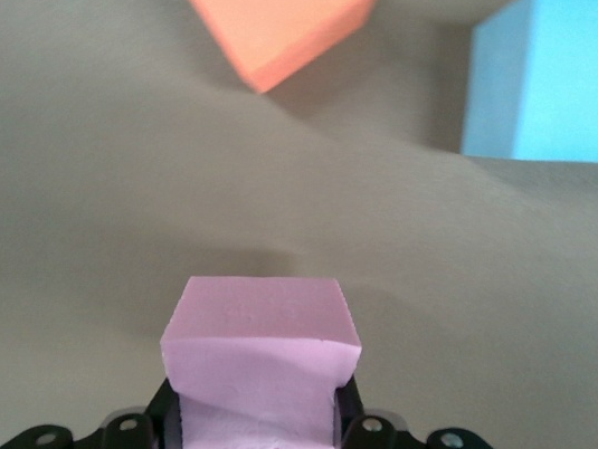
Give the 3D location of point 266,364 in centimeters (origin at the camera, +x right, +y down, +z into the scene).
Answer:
(-1.0, 4.3, 13.1)

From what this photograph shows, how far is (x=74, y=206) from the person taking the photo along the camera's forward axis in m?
0.23

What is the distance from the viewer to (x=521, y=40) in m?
0.17

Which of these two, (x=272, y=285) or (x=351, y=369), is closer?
(x=351, y=369)

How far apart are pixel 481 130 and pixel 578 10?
0.06m

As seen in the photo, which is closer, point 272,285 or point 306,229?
point 272,285

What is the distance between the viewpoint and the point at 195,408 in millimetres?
134

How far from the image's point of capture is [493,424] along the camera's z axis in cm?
24.8

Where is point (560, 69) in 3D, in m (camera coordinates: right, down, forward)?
(0.094, -0.055, 0.158)

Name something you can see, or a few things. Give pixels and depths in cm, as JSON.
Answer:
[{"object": "pink cube", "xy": [259, 391], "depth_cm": 13.4}]

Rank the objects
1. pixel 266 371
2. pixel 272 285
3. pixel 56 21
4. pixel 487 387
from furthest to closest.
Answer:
1. pixel 487 387
2. pixel 56 21
3. pixel 272 285
4. pixel 266 371

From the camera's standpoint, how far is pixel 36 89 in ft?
0.73

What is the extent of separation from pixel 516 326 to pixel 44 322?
267 mm

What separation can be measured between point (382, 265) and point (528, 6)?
130mm

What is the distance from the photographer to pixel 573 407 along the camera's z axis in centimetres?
24.5

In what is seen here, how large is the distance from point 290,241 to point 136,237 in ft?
0.27

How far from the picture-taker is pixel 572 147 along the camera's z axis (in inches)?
6.45

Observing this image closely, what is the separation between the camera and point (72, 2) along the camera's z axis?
0.21 m
